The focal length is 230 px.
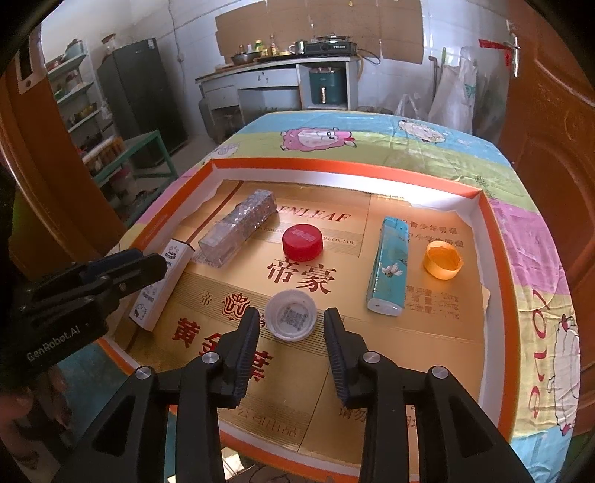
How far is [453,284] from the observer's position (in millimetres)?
136

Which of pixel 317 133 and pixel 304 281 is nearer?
pixel 304 281

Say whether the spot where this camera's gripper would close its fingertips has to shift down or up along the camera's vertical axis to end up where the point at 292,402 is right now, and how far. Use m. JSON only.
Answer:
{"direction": "down", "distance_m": 0.047}

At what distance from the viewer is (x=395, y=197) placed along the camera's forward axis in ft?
0.66

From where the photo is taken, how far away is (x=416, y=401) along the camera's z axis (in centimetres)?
6.2

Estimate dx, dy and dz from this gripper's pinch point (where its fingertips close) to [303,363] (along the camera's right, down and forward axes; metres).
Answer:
(0.005, 0.027, -0.006)

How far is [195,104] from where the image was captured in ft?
6.60

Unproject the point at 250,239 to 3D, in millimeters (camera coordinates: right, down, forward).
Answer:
(-36, -12, 191)

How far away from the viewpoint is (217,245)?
16.8 centimetres

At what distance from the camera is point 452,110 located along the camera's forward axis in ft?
2.64

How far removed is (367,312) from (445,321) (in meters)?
0.06

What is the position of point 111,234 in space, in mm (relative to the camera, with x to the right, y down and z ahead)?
(-235, -26, 227)

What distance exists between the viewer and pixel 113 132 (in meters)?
1.62

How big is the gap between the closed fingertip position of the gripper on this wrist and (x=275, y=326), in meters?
0.01

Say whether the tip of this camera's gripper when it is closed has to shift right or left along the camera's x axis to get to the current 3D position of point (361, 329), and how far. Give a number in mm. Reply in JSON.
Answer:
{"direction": "right", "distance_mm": 40}

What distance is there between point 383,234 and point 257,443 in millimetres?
162

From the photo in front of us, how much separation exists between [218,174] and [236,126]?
1786 millimetres

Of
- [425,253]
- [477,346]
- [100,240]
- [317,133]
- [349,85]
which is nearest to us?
[477,346]

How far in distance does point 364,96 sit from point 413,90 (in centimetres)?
40.8

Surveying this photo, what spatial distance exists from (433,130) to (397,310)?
1.295 feet

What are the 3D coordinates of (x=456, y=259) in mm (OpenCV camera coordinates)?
(121, 4, 139)

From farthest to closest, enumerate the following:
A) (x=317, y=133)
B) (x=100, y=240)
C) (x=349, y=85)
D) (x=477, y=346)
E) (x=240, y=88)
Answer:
(x=240, y=88)
(x=349, y=85)
(x=317, y=133)
(x=100, y=240)
(x=477, y=346)

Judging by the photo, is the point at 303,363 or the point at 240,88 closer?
the point at 303,363

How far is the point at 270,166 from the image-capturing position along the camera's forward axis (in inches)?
9.11

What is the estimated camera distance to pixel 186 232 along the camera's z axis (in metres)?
0.21

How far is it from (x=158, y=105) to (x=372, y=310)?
2.77 meters

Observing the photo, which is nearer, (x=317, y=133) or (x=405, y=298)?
(x=405, y=298)
